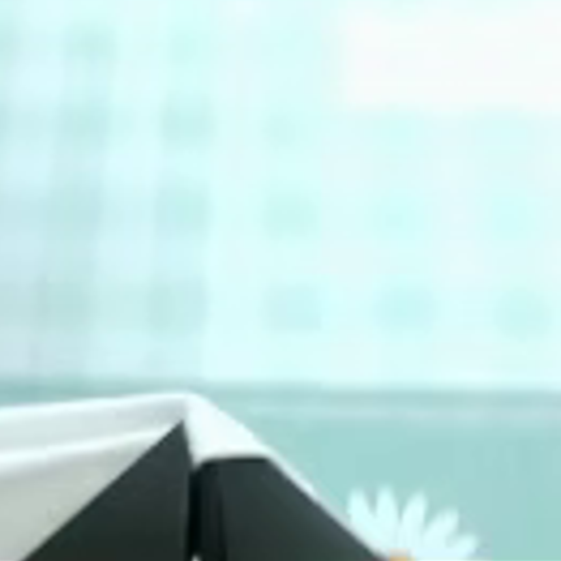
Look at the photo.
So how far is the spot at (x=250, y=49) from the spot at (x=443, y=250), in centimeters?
Around 22.8 cm.
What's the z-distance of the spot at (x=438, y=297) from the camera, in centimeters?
I'd estimate 70.8 cm.
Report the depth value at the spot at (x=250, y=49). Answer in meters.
About 0.792 m from the camera.
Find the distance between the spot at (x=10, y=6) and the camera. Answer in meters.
Depth: 0.799 m.
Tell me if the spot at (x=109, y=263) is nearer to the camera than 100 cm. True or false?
True
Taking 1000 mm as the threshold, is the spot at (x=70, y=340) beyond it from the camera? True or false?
False
